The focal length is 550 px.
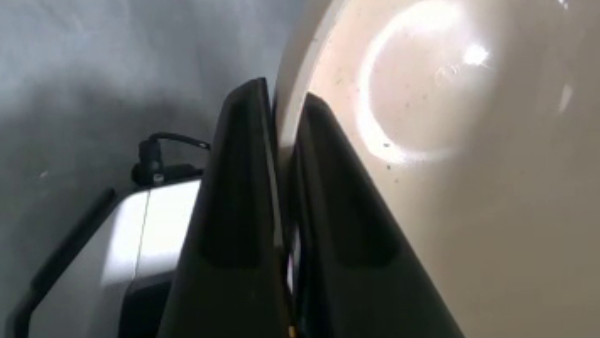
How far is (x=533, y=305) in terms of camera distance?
0.576 feet

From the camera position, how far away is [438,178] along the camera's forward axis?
18.5 cm

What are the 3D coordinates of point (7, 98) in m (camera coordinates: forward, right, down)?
(0.653, -0.370, -0.088)

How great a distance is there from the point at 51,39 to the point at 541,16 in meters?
0.648

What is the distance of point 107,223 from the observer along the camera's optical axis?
51.4 cm

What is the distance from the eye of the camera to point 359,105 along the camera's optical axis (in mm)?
164

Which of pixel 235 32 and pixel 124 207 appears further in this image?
pixel 235 32

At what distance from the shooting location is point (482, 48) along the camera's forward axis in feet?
0.567

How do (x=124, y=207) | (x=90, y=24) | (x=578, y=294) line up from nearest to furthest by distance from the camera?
(x=578, y=294) < (x=124, y=207) < (x=90, y=24)

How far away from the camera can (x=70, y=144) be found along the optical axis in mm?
703

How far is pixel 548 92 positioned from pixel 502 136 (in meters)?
0.020

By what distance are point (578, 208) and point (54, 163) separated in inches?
25.83

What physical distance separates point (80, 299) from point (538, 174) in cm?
44.3

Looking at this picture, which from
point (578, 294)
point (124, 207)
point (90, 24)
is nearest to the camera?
point (578, 294)

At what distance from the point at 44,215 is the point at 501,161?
2.137 ft

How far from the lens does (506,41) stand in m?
0.173

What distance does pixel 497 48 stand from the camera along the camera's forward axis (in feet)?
0.571

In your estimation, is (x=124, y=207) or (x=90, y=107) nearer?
(x=124, y=207)

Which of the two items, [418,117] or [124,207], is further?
[124,207]

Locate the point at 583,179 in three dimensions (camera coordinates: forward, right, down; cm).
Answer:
(18.5, 8.9, 0.3)

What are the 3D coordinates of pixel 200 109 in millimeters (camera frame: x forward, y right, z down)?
(798, -148, -89)

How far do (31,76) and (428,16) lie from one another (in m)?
0.637

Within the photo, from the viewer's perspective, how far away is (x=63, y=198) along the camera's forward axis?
707 millimetres
